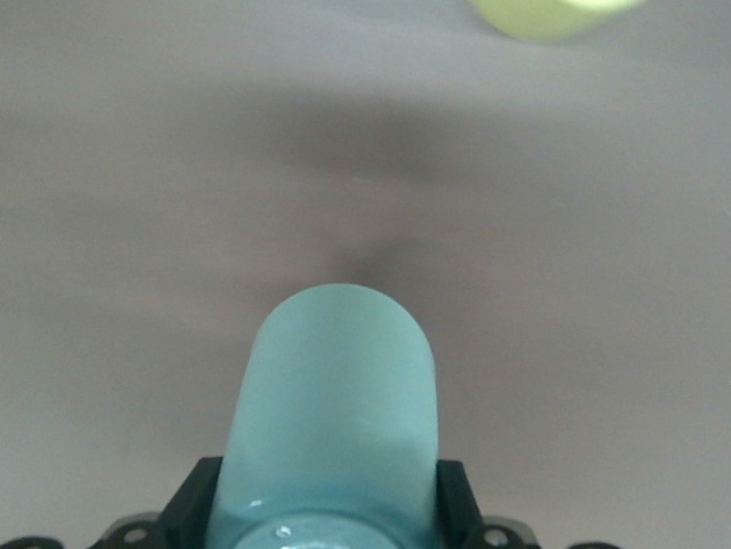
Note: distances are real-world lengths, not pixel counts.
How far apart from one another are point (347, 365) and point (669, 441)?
0.31m

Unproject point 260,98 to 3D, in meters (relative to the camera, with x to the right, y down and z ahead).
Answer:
(-0.055, -0.092, 0.279)

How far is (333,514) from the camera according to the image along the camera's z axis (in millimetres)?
111

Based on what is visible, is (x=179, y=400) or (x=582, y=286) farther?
(x=179, y=400)

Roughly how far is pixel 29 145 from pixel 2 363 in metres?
0.16

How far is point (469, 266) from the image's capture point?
309 mm

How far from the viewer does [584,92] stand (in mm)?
268

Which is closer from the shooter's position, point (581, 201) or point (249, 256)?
point (581, 201)

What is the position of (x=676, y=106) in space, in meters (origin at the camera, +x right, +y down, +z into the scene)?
(0.159, -0.086, 0.268)

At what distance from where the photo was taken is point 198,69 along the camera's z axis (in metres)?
0.28

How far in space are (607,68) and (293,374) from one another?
22.6 centimetres

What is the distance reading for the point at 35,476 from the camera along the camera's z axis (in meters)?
0.40

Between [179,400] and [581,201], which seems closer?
[581,201]

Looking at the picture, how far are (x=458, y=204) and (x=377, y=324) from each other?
0.482ft

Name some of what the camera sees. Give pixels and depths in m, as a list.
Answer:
- pale green cup [332, 400]: 0.134 m

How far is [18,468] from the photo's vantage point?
39.6cm

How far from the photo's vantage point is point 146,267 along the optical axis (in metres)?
0.32

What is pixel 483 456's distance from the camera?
0.36 meters
